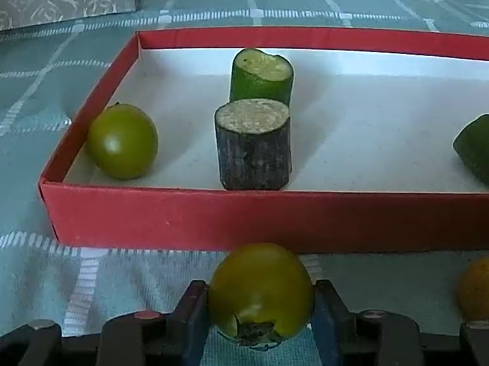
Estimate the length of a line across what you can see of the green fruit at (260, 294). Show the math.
Actual size ≈ 3.2 cm
Edge pixels: (260, 243), (260, 348)
Size in the image = 348 - 243 = 105 px
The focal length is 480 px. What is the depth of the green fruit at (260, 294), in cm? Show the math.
Depth = focal length * actual size / size in the image = 480 * 3.2 / 105 = 14.6 cm
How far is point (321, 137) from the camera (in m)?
0.267
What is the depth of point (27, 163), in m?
0.247
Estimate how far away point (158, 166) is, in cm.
24.1
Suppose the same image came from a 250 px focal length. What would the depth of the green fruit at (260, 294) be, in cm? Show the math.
Depth = focal length * actual size / size in the image = 250 * 3.2 / 105 = 7.6 cm
